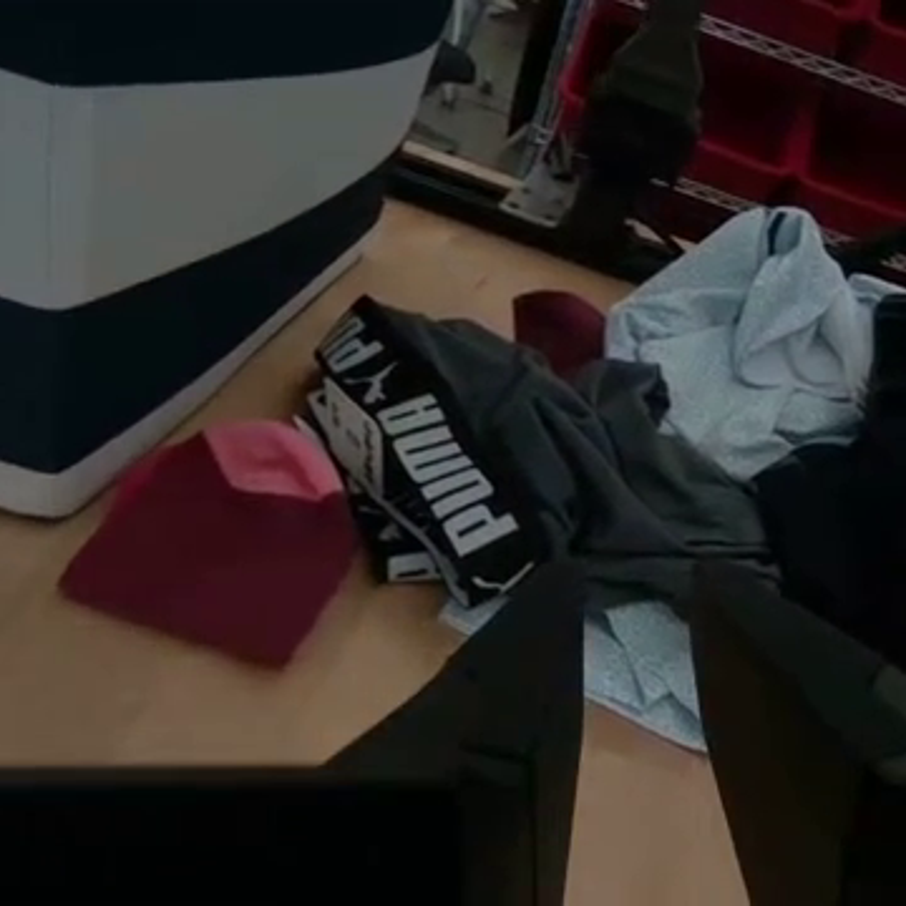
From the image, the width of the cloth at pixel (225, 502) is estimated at 3 in.
